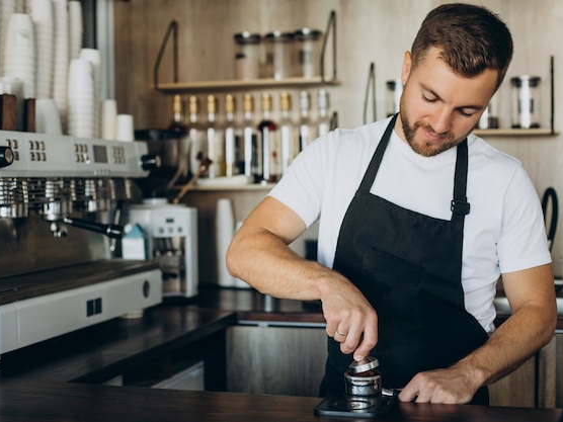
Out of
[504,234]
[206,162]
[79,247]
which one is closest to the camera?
[504,234]

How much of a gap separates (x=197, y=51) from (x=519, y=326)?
246 centimetres

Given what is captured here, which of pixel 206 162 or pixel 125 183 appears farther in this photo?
pixel 206 162

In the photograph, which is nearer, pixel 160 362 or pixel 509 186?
pixel 509 186

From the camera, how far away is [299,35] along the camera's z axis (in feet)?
11.8

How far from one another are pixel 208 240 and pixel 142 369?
3.56ft

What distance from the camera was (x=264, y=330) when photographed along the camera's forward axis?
2.94 m

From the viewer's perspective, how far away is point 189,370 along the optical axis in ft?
9.13

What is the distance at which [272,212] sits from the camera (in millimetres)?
1939

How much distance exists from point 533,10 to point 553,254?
3.49 ft

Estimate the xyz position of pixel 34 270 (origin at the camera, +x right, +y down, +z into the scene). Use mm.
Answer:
(-782, 189, 2510)

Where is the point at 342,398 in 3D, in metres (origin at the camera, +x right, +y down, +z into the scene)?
(0.12, 0.37, 1.54)

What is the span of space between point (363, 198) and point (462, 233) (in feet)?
0.85

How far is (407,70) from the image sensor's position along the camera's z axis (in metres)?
1.91

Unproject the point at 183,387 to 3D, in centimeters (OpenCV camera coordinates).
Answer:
(-34, 61, 273)

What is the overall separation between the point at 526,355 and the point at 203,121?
7.69 ft

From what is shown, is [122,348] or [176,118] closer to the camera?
[122,348]

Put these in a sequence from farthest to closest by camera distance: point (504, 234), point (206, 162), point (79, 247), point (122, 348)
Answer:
point (206, 162), point (79, 247), point (122, 348), point (504, 234)

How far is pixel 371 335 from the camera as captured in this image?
147 cm

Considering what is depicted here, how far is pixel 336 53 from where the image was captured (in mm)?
3621

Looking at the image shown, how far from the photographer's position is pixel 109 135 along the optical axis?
9.70ft

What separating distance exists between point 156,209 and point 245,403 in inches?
64.7

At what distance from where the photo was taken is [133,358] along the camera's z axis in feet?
7.27
